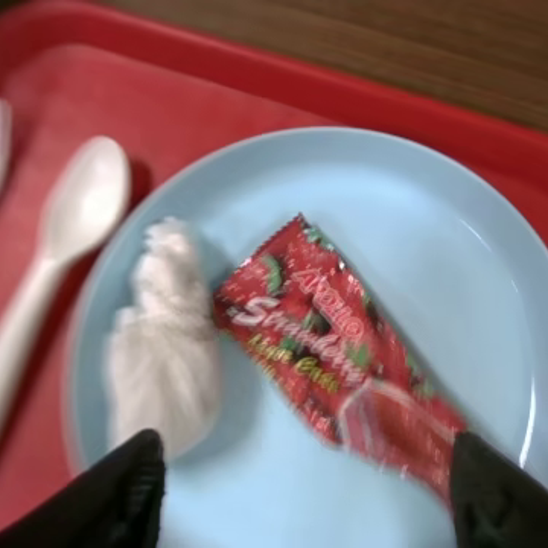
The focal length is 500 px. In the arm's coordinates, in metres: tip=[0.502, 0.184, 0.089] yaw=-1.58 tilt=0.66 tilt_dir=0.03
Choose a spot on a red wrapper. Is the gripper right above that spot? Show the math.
Red wrapper: at (326, 358)
Spot straight below the gripper: (314, 422)
Gap right in the picture: about 0.005 m
Gap up in the picture: about 0.023 m
Picture right, in the arm's axes = (cos(yaw), sin(yaw)) = (cos(-1.58), sin(-1.58)) = (-0.009, -1.000)
Picture up, in the arm's axes = (-sin(yaw), cos(yaw)) = (1.000, -0.009)
Move = gap right * picture right + gap up * picture up = 0.005 * (-0.009, -1.000) + 0.023 * (1.000, -0.009) = (0.023, -0.005) m
Target = tip + move = (0.502, 0.184) + (0.023, -0.005) = (0.525, 0.179) m
Distance to move = sqrt(0.023^2 + (-0.005)^2) = 0.024 m
Lined up (within 0.02 m)? 0.024 >= 0.02, so no
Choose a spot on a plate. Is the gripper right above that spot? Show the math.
Plate: at (478, 274)
Spot straight below the gripper: (314, 422)
Gap right in the picture: about 0.064 m
Gap up in the picture: about 0.055 m
Picture right, in the arm's axes = (cos(yaw), sin(yaw)) = (cos(-1.58), sin(-1.58)) = (-0.009, -1.000)
Picture up, in the arm's axes = (-sin(yaw), cos(yaw)) = (1.000, -0.009)
Move = gap right * picture right + gap up * picture up = 0.064 * (-0.009, -1.000) + 0.055 * (1.000, -0.009) = (0.054, -0.064) m
Target = tip + move = (0.502, 0.184) + (0.054, -0.064) = (0.556, 0.120) m
Distance to move = sqrt(0.054^2 + (-0.064)^2) = 0.084 m
Lined up (within 0.02 m)? 0.084 >= 0.02, so no
